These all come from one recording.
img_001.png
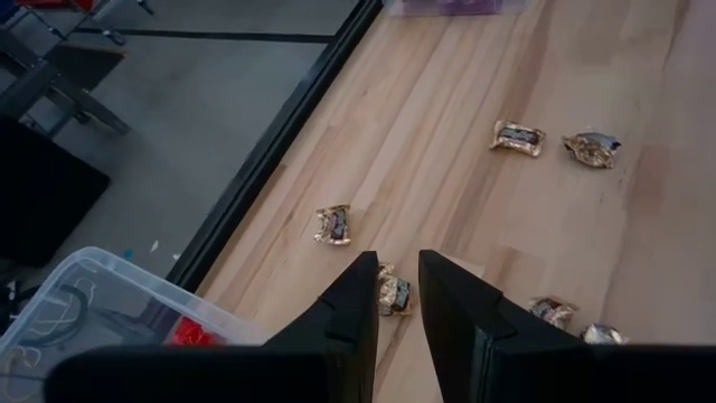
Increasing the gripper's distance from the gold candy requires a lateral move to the left.
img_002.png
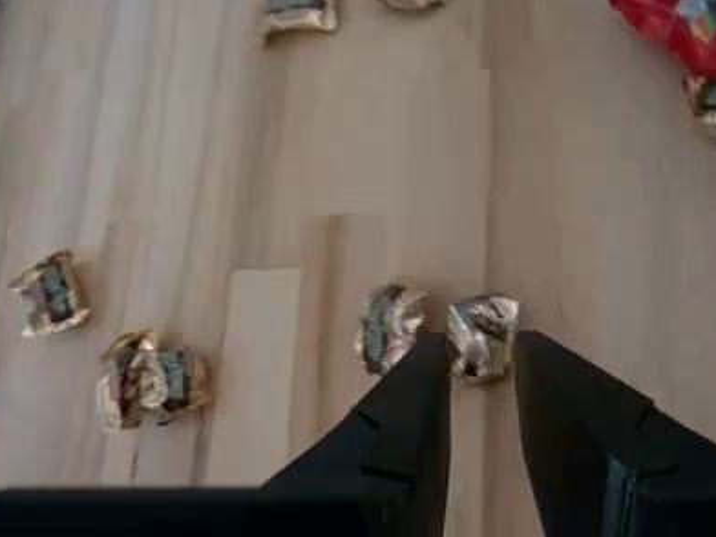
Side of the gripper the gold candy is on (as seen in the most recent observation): left
